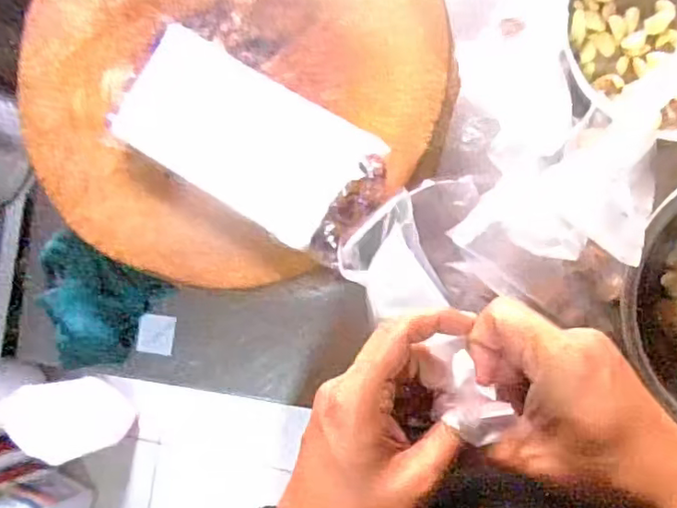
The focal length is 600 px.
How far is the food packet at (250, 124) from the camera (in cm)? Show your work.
Opposite edges: (134, 76), (355, 204)
Real span ≈ 22.0 cm
Apparent span = √((355 - 134)² + (204 - 76)²) = 255 px
Distance = focal length · real span / apparent span = 600 · 22.0 / 255 = 51.8 cm
